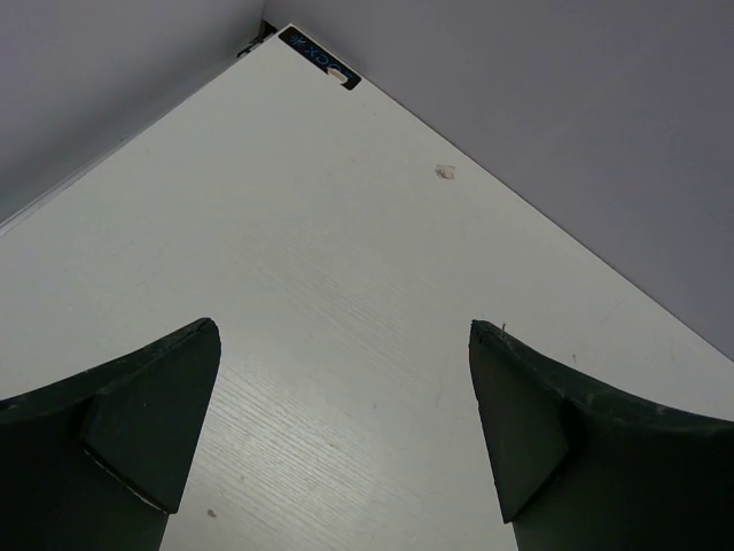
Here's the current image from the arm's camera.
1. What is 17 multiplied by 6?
17 multiplied by 6 is 102.
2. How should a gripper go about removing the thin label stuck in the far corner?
Lift one edge, then peel slowly.
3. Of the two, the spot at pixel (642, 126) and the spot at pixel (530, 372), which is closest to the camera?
The spot at pixel (530, 372).
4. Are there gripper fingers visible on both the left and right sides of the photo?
Yes, there is one on each side.
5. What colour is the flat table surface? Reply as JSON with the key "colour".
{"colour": "white"}
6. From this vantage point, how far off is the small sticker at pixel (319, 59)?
Approx. 0.556 m.
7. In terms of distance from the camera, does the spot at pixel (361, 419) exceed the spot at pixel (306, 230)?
No.
